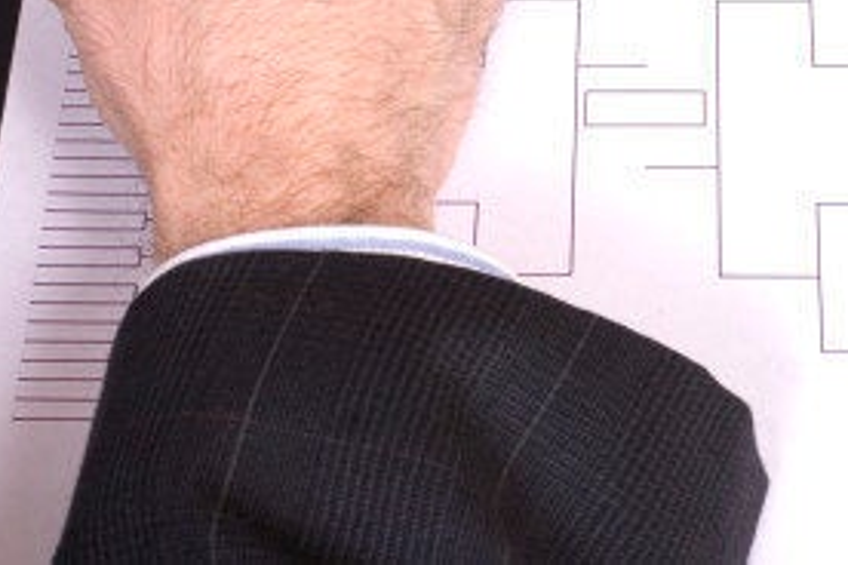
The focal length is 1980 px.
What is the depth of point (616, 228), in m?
0.465
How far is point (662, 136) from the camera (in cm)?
47.3
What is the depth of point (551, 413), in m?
0.384
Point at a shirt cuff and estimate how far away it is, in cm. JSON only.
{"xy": [342, 247], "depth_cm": 39.6}
